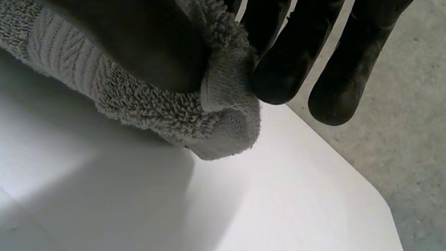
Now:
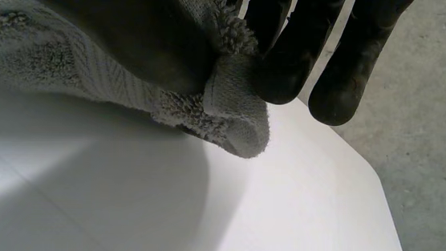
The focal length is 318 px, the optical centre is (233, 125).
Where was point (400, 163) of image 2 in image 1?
[411, 192]
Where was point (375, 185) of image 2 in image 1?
[385, 216]
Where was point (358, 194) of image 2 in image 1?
[368, 226]
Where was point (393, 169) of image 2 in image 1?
[403, 198]
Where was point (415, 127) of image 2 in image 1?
[425, 156]
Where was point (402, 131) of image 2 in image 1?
[412, 161]
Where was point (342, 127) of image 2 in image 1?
[351, 155]
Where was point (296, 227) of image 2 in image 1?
out of view
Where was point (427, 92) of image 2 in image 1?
[438, 122]
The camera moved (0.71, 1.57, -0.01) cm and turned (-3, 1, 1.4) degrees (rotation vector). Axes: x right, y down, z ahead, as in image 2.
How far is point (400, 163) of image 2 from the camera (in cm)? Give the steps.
In image 1: (411, 192)
Lens distortion: small
Without the rotation = (411, 192) rotated by (3, -1, -1.4) degrees = (404, 170)
Disparity in y = 170 - 163 = 7 px, too small to triangulate
Depth ~ 64.5 cm
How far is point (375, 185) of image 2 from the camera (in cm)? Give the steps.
In image 1: (385, 216)
Lens distortion: small
Without the rotation = (385, 216) rotated by (3, -1, -1.4) degrees = (378, 194)
Disparity in y = 194 - 185 = 9 px, too small to triangulate
Depth ~ 56.2 cm
